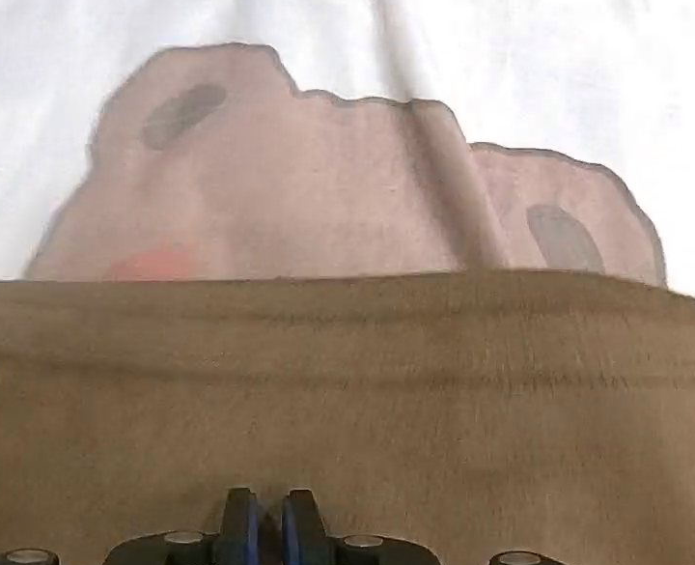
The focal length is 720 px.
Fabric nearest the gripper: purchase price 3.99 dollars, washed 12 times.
Does point [581, 357] appear deeper in the image than the white bedsheet at [377, 0]? Return a boolean. false
how far apart point [185, 298] and point [286, 364]
Answer in a sentence. The distance is about 3.5 centimeters.
The brown garment at [183, 453] and the white bedsheet at [377, 0]: distance? Answer in a sentence. They're about 17.6 centimeters apart.
i need the depth for the brown garment at [183, 453]
Tell me briefly. Depth: 17.4 centimeters.
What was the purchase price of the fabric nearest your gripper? Its purchase price was 3.99 dollars.
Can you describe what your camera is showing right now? A brown piece of fabric fills the lower part of the view, with the dark tips of my gripper in front of it. Behind it is white fabric with a fold running down it and a pinkish, cartoon-like shape with rounded ears, partly hidden by the brown fabric.
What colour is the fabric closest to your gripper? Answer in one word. Brown
